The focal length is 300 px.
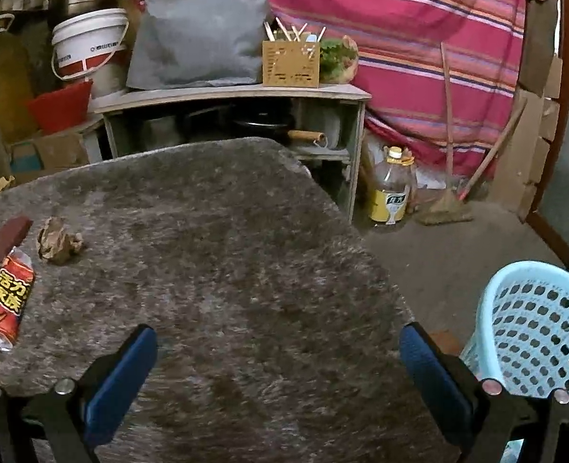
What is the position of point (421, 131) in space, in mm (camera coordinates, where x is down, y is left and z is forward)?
(-452, -618, 1170)

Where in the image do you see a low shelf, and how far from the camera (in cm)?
[236,93], 69.4 cm

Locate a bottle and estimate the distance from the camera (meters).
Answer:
[393, 192], 1.056 meters

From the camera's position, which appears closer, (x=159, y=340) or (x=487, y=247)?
(x=159, y=340)

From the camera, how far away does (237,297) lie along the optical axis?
0.702ft

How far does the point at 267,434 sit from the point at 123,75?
112.4 centimetres

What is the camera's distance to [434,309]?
0.830 meters

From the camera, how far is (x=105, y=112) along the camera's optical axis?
2.225ft

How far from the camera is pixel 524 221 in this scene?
4.085 ft

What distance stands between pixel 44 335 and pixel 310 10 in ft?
3.845

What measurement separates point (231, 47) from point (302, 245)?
0.690 meters

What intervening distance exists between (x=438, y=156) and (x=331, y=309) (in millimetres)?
1310

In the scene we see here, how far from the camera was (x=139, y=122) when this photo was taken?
0.807m

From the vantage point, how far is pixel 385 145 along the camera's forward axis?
121.4cm

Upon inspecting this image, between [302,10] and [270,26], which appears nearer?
[270,26]

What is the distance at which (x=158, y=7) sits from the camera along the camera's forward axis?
2.053 feet

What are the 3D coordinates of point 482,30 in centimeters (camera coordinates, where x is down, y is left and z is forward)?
(-92.5, -91.5, 88.5)

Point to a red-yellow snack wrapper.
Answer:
[5, 302]

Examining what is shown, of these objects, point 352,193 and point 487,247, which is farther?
point 487,247

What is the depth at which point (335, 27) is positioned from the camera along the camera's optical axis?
35.76 inches

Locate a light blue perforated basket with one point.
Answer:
(563, 355)
